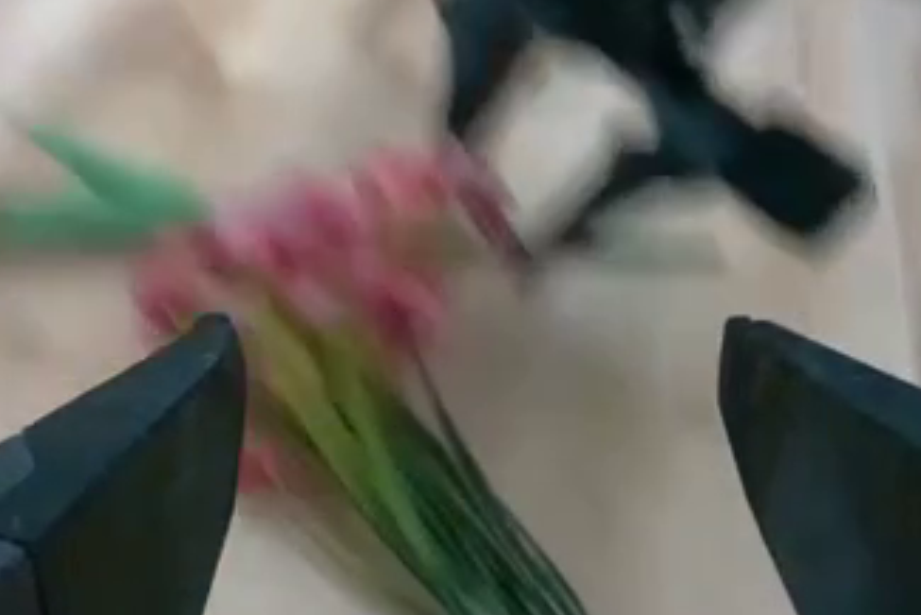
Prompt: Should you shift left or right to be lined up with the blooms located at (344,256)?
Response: The blooms located at (344,256)? left.

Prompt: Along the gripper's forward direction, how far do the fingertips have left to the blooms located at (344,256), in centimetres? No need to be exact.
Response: The blooms located at (344,256) is 14 centimetres ahead.

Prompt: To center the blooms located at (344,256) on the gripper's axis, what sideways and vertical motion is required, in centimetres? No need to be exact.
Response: The gripper should go 3 centimetres left and 5 centimetres down.

